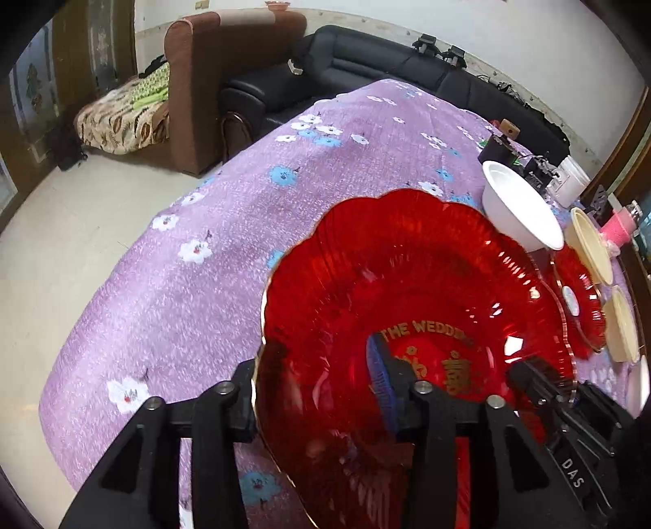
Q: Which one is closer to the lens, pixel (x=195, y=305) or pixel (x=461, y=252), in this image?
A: Pixel (x=195, y=305).
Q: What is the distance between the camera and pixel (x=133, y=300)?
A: 4.4 inches.
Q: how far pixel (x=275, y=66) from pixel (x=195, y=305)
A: 59.3 inches.
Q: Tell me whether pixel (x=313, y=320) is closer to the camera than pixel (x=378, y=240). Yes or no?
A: Yes.
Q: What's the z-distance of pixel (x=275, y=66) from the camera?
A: 40.4 inches.
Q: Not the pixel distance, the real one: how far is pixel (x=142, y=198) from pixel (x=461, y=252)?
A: 60.3 inches.
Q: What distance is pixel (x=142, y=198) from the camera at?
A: 43.3 inches.
